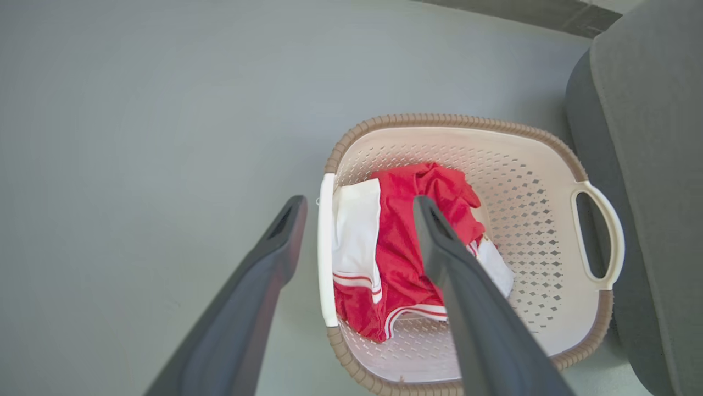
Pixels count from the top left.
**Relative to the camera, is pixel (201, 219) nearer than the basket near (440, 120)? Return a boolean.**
false

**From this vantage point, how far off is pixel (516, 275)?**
0.333 meters

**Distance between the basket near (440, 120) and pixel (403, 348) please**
0.219 meters

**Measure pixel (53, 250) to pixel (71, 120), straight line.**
0.148 meters

